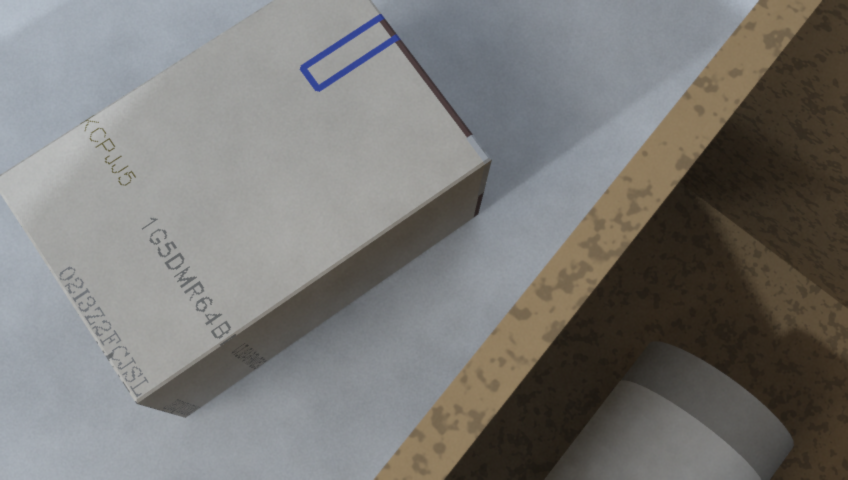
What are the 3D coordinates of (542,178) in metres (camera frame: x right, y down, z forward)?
(0.040, -0.021, 0.358)

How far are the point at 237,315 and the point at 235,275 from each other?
11 millimetres

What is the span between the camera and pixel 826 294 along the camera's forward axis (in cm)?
34.7

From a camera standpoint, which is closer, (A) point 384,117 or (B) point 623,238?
(B) point 623,238

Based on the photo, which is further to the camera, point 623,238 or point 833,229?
point 833,229

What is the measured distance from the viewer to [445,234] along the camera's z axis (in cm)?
34.8

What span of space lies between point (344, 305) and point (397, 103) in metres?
0.08

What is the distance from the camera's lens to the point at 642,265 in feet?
1.14

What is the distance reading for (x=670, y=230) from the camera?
13.84 inches

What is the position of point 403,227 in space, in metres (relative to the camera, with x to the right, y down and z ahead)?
(-0.006, -0.004, 0.298)

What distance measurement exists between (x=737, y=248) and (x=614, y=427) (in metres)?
0.09

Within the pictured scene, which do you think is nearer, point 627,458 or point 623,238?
point 623,238

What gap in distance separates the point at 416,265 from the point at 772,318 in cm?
11.8

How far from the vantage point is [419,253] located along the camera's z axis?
348 mm

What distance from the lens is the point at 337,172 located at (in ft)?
0.96

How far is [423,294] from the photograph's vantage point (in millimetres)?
349

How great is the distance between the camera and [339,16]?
30.2cm

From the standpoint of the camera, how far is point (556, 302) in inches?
6.94

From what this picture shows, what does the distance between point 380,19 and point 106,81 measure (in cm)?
11.6

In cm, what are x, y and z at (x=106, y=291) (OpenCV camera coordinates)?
(-8.6, 1.4, 28.4)

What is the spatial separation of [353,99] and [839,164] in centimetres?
13.2
